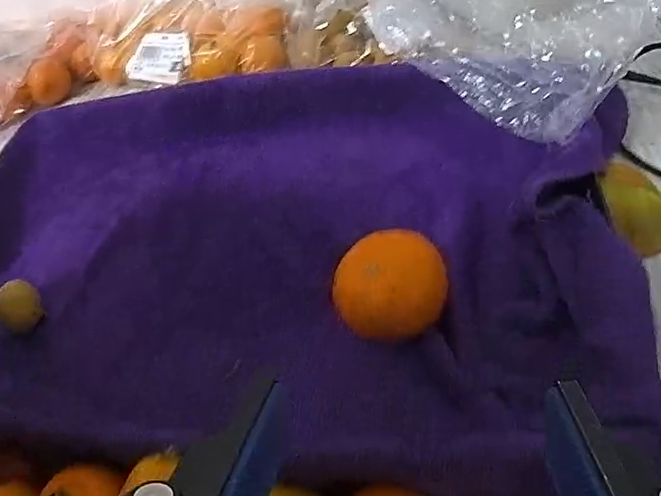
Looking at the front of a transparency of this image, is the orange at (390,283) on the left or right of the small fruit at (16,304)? right
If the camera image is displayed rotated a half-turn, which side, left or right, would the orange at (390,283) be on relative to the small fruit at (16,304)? left
